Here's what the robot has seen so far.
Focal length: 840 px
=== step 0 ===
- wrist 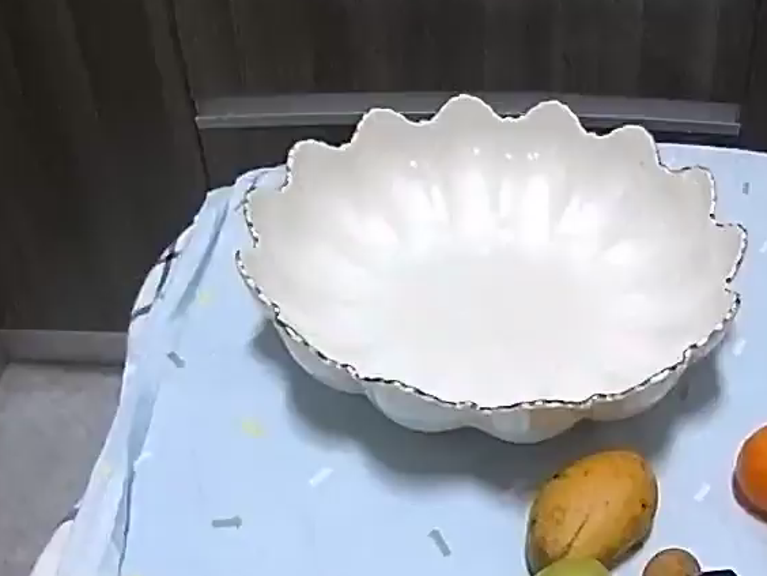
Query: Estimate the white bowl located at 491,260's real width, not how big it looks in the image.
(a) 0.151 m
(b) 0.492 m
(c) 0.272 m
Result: c
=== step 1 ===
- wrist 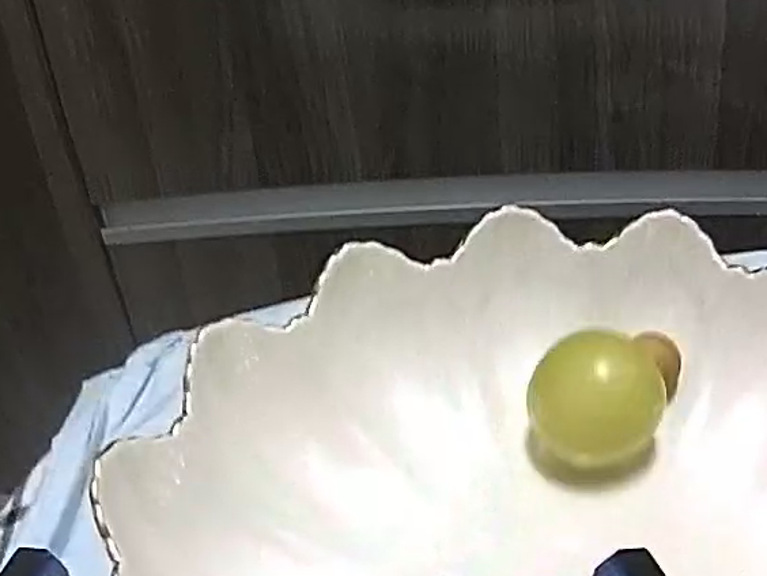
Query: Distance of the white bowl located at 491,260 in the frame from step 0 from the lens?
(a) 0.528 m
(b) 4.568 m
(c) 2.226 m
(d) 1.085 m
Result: a
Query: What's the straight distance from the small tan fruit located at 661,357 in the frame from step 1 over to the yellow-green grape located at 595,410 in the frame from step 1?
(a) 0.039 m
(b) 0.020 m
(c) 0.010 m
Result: a
